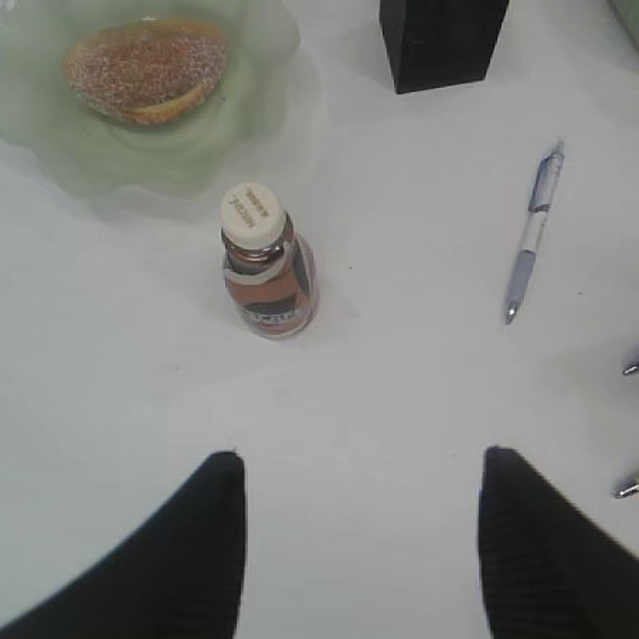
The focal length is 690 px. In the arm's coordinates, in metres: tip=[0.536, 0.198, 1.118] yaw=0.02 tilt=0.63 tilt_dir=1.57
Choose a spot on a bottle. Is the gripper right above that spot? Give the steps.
Bottle: pixel (268, 265)
Going straight down, the gripper lands at: (345, 504)
Error right in the image ≈ -0.045 m
Error up in the image ≈ 0.122 m
Image right, in the arm's axes = (cos(yaw), sin(yaw)) = (cos(0.02), sin(0.02)) = (1.000, 0.020)
Image up, in the arm's axes = (-sin(yaw), cos(yaw)) = (-0.020, 1.000)
Move = error right × image right + error up × image up = -0.045 × (1.000, 0.020) + 0.122 × (-0.020, 1.000) = (-0.047, 0.121) m
Target = tip + move = (0.536, 0.198) + (-0.047, 0.121) = (0.489, 0.319) m
Length of the move = √((-0.047)² + 0.121²) = 0.130 m
Lined up (within 0.02 m)? 0.130 ≥ 0.02, so no
